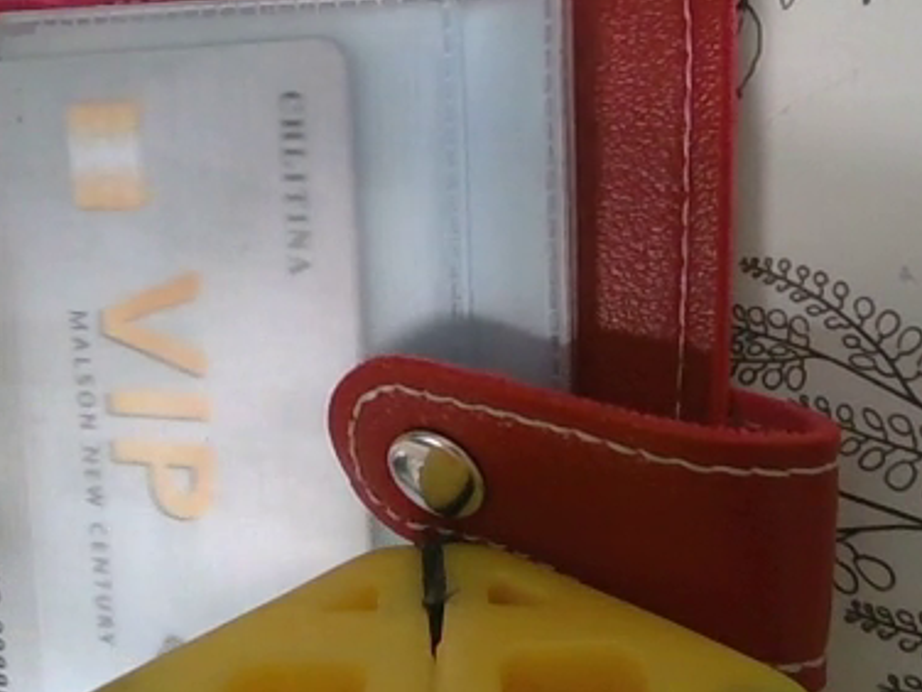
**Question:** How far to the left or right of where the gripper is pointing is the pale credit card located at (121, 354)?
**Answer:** Just about 3 centimetres to the left.

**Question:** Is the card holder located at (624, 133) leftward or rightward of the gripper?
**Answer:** That's right.

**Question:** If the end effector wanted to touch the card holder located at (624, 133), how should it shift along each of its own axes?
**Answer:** You'd move 2 centimetres to the right, 4 centimetres up and 1 centimetre forward.

